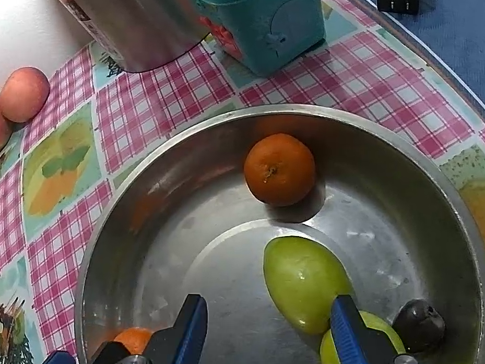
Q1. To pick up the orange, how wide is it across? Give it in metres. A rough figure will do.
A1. 0.04 metres.

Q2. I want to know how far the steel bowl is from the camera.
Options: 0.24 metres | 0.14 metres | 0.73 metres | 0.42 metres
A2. 0.14 metres

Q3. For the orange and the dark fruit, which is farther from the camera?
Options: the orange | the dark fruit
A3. the orange

